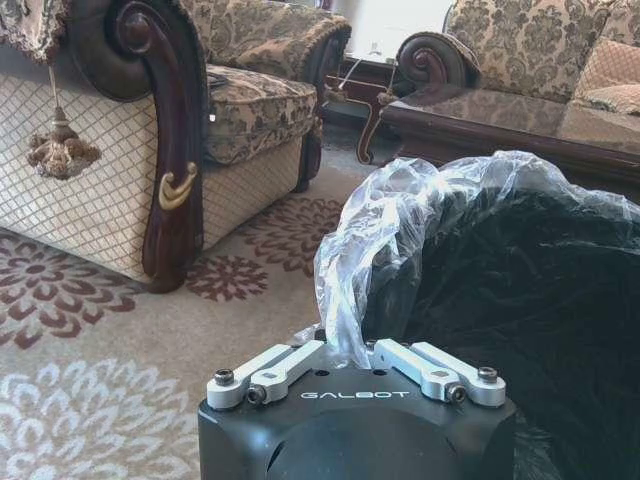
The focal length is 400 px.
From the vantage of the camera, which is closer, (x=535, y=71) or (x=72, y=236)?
(x=72, y=236)

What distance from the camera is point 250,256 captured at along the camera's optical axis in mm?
1146

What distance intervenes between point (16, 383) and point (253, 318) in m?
0.45

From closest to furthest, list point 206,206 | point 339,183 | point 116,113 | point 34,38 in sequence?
point 34,38
point 116,113
point 206,206
point 339,183

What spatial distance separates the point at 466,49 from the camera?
176.8 cm

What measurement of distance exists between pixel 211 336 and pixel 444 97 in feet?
2.43

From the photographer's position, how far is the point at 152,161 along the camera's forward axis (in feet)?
2.57

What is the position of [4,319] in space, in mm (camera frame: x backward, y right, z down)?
(-798, -649, 150)

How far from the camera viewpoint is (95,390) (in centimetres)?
68.6

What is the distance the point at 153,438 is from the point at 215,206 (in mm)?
578

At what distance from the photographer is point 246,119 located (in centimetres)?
93.8

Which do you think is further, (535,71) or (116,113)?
(535,71)

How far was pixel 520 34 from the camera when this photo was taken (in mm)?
2027

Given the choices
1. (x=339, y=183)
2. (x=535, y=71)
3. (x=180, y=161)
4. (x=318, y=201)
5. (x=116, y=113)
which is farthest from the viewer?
(x=535, y=71)

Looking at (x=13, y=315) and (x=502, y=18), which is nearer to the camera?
(x=13, y=315)

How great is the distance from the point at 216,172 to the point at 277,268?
31.1cm

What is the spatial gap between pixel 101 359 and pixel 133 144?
0.42 metres

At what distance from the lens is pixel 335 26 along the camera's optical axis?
133.9 cm

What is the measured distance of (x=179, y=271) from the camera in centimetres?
94.0

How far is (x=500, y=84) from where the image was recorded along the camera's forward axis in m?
2.09

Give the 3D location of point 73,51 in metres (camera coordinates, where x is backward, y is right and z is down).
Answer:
(-0.553, -0.353, -0.276)

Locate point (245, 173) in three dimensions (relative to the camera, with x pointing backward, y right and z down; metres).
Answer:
(-1.125, -0.218, -0.207)

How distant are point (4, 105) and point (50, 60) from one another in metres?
0.41
